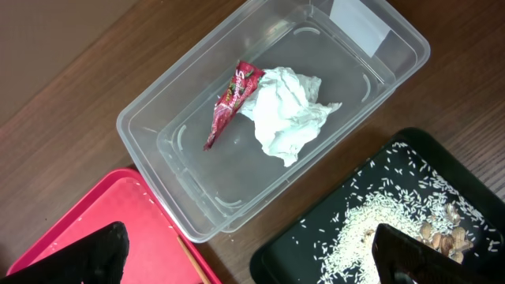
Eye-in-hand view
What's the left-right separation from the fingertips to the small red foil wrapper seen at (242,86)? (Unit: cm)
left: 1.3
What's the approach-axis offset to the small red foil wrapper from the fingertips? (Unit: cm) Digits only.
28.3
